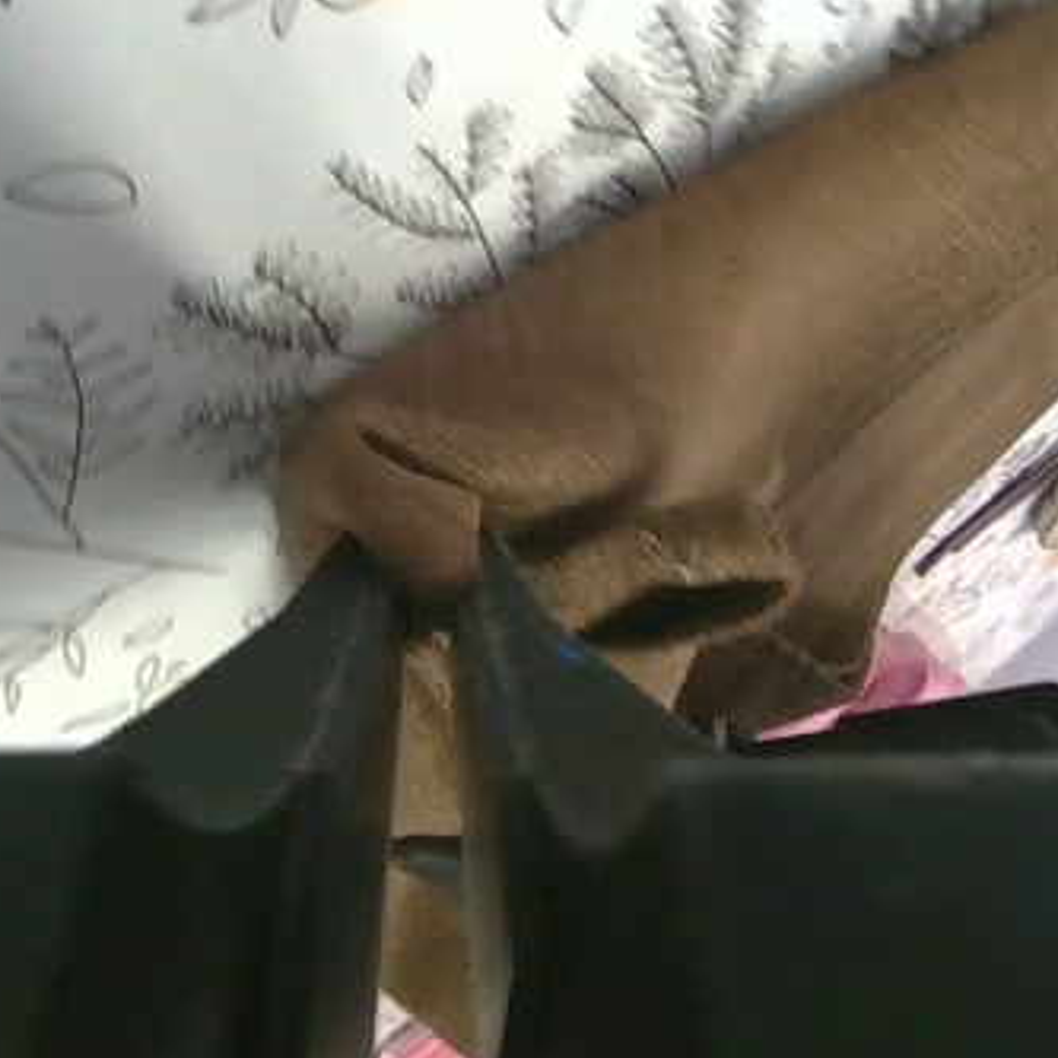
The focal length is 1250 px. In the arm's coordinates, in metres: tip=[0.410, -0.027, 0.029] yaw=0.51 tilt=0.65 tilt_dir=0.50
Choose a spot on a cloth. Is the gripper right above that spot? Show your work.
Cloth: at (716, 411)
Going straight down, the gripper lands at: (357, 467)
Error right in the picture ≈ 0.044 m
Error up in the picture ≈ -0.003 m
Picture right, in the arm's axes = (cos(yaw), sin(yaw)) = (cos(0.51), sin(0.51)) = (0.873, 0.488)
Picture up, in the arm's axes = (-sin(yaw), cos(yaw)) = (-0.488, 0.873)
Move = error right · picture right + error up · picture up = 0.044 · (0.873, 0.488) + (-0.003) · (-0.488, 0.873) = (0.040, 0.019) m
Target = tip + move = (0.410, -0.027) + (0.040, 0.019) = (0.450, -0.008) m
Length of the move = √(0.040² + 0.019²) = 0.044 m
Lined up (within 0.02 m)? 0.044 ≥ 0.02, so no
